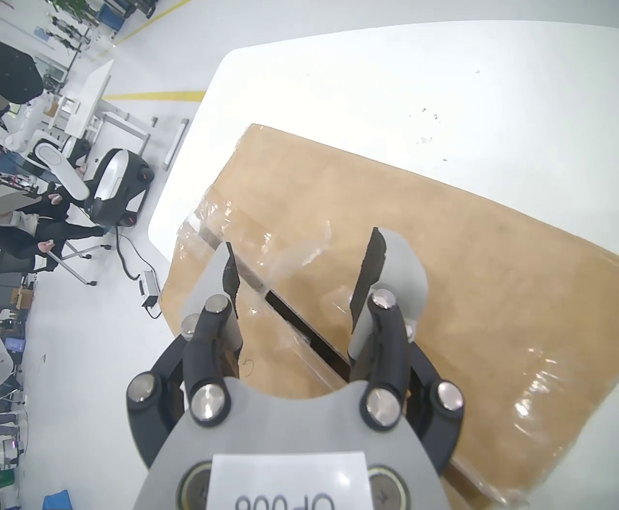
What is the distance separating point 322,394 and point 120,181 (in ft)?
7.839

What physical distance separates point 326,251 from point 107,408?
250.9cm

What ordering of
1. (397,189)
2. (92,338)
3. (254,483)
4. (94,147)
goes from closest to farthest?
(254,483) < (397,189) < (92,338) < (94,147)

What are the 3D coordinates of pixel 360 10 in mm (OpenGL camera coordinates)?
(354, 1333, -1180)

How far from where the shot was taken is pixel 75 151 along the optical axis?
3329mm

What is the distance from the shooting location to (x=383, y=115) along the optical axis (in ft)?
1.102

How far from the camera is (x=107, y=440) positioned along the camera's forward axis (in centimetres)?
166.2

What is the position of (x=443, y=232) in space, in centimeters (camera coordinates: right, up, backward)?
(8.2, 1.0, -12.6)

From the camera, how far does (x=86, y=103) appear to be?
5.262 ft

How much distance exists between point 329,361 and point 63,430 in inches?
137.61

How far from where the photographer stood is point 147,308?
170.8cm

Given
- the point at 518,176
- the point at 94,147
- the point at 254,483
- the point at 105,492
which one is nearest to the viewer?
the point at 254,483

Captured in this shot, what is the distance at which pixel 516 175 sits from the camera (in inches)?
9.28

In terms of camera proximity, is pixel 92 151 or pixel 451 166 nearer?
pixel 451 166

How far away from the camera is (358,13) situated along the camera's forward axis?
46.71 inches

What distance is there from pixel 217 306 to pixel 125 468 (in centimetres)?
235.1

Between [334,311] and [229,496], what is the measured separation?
0.114 meters

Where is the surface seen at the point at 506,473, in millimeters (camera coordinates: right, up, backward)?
(91, -96, -86)

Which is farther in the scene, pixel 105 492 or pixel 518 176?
pixel 105 492

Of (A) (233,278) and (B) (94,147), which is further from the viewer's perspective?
(B) (94,147)

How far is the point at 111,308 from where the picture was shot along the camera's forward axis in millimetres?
1994

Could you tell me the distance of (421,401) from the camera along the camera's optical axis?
2.70 inches

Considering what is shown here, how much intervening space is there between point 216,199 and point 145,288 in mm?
1775
